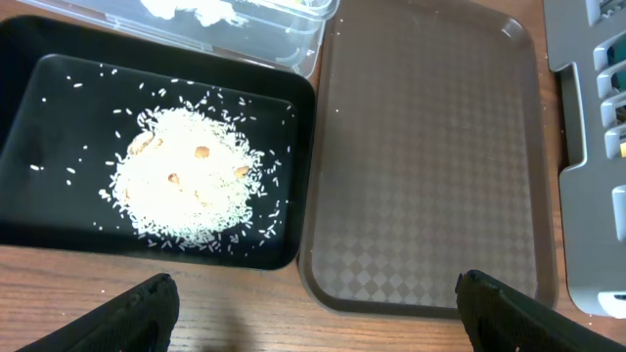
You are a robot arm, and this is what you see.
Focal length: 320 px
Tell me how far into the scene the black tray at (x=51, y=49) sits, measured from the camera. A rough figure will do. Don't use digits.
Twenty-nine centimetres.

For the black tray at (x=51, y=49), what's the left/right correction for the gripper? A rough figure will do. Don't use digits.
Left twenty-five centimetres.

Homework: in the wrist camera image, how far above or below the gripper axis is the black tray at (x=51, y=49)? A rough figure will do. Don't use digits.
Up five centimetres.

